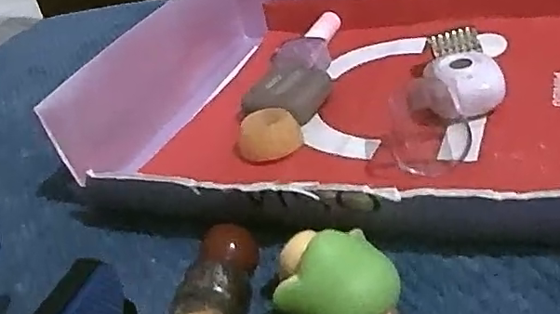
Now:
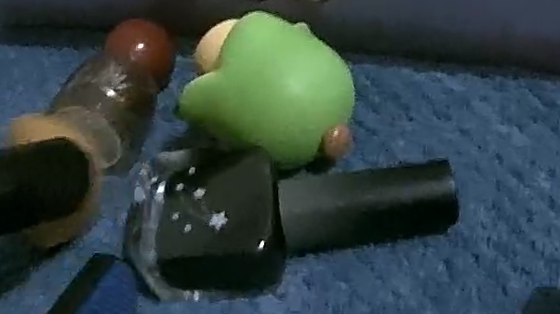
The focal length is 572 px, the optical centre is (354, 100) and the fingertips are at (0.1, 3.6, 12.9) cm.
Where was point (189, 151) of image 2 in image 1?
out of view
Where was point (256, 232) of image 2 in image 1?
out of view
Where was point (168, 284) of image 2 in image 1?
out of view
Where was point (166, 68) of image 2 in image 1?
[253, 261]
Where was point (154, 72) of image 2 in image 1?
[246, 267]
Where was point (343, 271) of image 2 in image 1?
out of view
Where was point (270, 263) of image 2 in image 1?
out of view
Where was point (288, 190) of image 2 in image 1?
out of view
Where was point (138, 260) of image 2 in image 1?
out of view
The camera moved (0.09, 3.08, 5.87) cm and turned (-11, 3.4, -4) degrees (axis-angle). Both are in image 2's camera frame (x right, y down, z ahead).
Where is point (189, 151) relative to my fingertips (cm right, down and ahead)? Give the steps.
In image 1: out of view, so can't triangulate
Depth by eye ≈ 14.0 cm
Right of the camera ≈ -4.2 cm
Down from the camera ≈ 1.3 cm
From the fingertips = (right, down, depth) - fingertips = (-4.2, 1.3, 14.0) - (0.1, 3.6, 12.9) = (-4.3, -2.3, 1.1) cm
Is that point where the fingertips would close? no
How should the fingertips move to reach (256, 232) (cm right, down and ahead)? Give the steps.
In image 1: out of view, so can't triangulate
Depth by eye ≈ 12.1 cm
Right of the camera = (x - centre x) * depth / focal length = (256 - 354) * 12.1 / 572 = -2.1 cm
Down from the camera = (y - centre y) * depth / focal length = (232 - 100) * 12.1 / 572 = 2.8 cm
From the fingertips = (right, down, depth) - fingertips = (-2.1, 2.8, 12.1) - (0.1, 3.6, 12.9) = (-2.2, -0.8, -0.8) cm
Is that point where the fingertips would close? maybe
